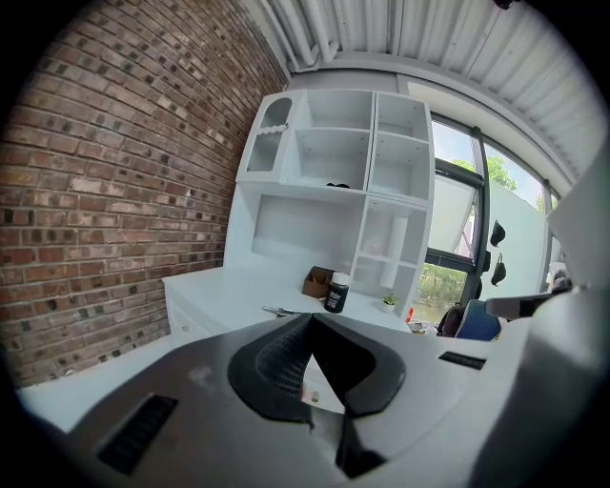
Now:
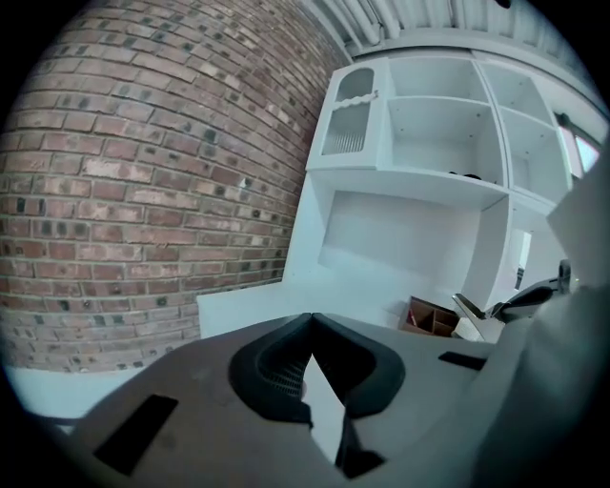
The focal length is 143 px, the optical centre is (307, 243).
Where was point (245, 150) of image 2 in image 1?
[190, 168]
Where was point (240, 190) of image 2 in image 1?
[187, 198]
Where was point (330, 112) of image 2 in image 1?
[255, 136]
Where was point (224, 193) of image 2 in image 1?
[175, 201]
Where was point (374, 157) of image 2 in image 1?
[278, 176]
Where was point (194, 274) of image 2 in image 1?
[156, 264]
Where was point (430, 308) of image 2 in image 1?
[324, 271]
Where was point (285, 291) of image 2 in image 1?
[225, 271]
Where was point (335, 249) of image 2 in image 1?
[264, 239]
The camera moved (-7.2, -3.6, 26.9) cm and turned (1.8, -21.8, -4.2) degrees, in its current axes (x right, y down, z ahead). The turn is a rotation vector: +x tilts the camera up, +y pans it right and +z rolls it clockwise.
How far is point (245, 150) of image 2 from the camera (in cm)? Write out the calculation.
Same point in image 1: (190, 168)
Lens distortion: too large to triangulate
Estimated depth ~ 46.1 cm
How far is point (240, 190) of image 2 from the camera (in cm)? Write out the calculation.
Same point in image 1: (187, 198)
Lens distortion: too large to triangulate
Estimated depth ~ 50.1 cm
